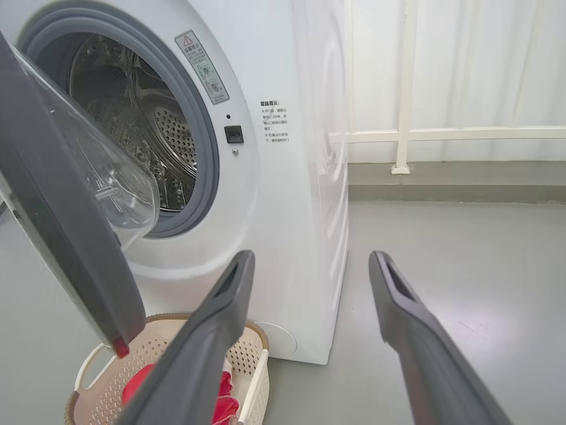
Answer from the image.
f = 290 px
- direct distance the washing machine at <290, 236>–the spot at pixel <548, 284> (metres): 0.741
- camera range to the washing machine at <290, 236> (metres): 0.427
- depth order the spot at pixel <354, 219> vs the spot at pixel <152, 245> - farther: spot at pixel <354, 219>
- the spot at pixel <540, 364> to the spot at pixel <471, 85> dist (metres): 1.049
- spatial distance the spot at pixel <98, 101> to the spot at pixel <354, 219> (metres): 0.863
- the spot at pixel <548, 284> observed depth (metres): 0.682
